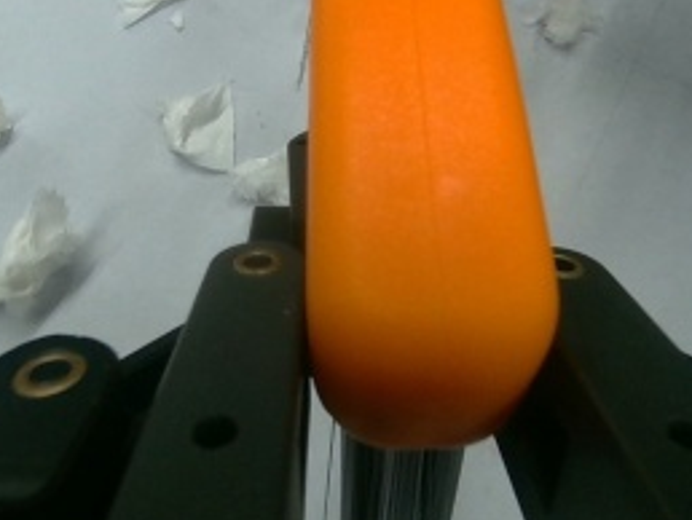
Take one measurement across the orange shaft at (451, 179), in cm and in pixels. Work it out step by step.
Real size ~ 3.0 cm
Edge pixels: (309, 179), (537, 179)
Size in the image = 537 - 309 = 228 px
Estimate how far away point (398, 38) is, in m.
0.08
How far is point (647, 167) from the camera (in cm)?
24.5
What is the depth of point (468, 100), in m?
0.08
